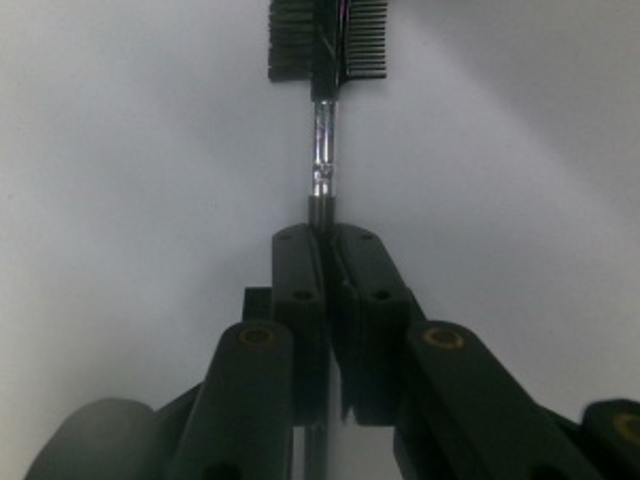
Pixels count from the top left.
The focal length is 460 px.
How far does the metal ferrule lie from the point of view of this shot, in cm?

10.3

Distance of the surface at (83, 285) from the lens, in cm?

11.2

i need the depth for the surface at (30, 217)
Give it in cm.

10.9

